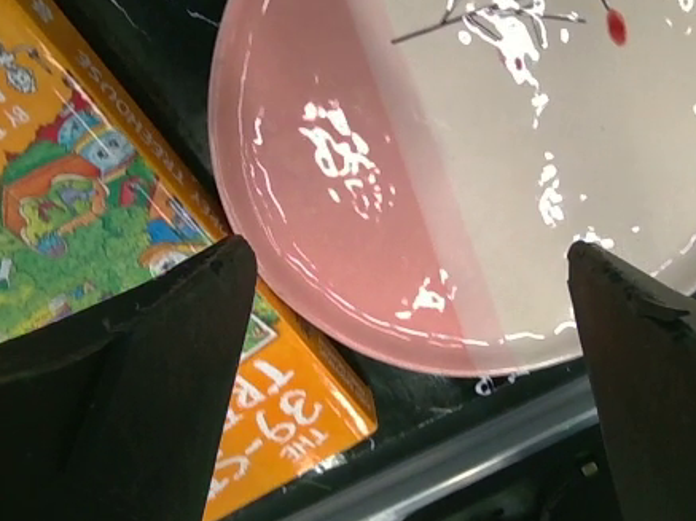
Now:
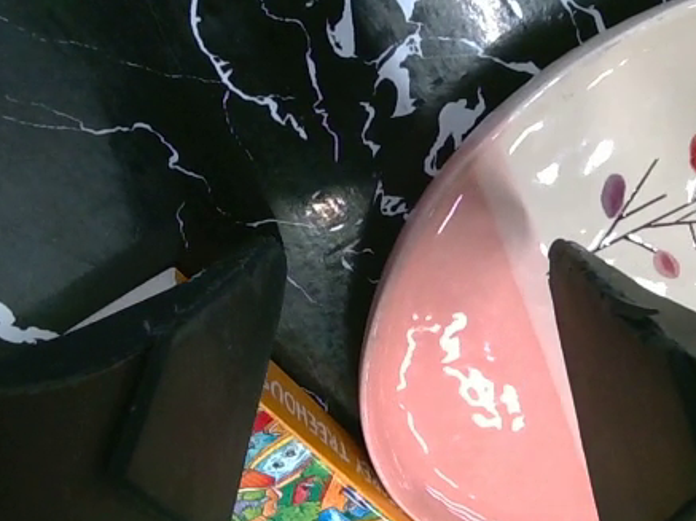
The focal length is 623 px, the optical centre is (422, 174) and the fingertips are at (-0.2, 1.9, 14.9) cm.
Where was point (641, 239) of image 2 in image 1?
[485, 24]
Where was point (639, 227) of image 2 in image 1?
[481, 9]
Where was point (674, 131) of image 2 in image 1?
out of view
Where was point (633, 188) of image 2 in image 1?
out of view
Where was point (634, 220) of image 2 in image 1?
[475, 0]
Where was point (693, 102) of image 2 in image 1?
out of view
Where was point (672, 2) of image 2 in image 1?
out of view
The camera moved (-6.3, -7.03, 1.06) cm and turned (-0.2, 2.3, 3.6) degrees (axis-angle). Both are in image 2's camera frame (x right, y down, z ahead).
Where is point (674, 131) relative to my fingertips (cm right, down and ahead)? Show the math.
In image 1: out of view, so can't triangulate
Estimated depth ~ 15.8 cm
Right of the camera = (x - centre x) * depth / focal length = (674 - 422) * 15.8 / 623 = 6.4 cm
Down from the camera = (y - centre y) * depth / focal length = (131 - 174) * 15.8 / 623 = -1.1 cm
Offset = (right, down, depth) - fingertips = (6.4, -1.1, 15.8) - (-0.2, 1.9, 14.9) = (6.6, -3.0, 0.9) cm
Would closing now pinch that exact spot? no
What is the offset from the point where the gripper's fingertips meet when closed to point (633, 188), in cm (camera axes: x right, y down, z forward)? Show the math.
In image 1: out of view, so can't triangulate
Estimated depth ~ 16.3 cm
Right of the camera = (x - centre x) * depth / focal length = (633 - 422) * 16.3 / 623 = 5.5 cm
Down from the camera = (y - centre y) * depth / focal length = (188 - 174) * 16.3 / 623 = 0.4 cm
Offset = (right, down, depth) - fingertips = (5.5, 0.4, 16.3) - (-0.2, 1.9, 14.9) = (5.7, -1.5, 1.4) cm
Would closing now pinch that exact spot? no
